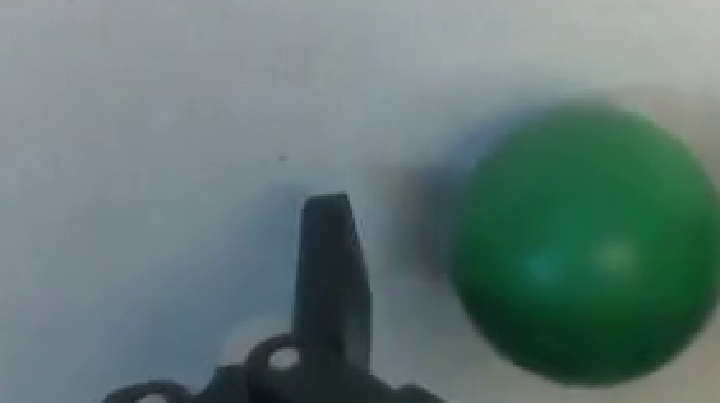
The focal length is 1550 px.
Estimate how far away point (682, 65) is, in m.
0.25
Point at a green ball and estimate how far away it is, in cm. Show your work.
Position in the image: (593, 233)
Opposite edges: (591, 108), (591, 383)
Apparent size = 383 - 108 = 275 px
Physical size ≈ 4.1 cm
Depth = focal length * physical size / apparent size = 1550 * 4.1 / 275 = 23.1 cm
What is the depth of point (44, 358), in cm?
28.8
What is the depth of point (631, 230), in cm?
22.1
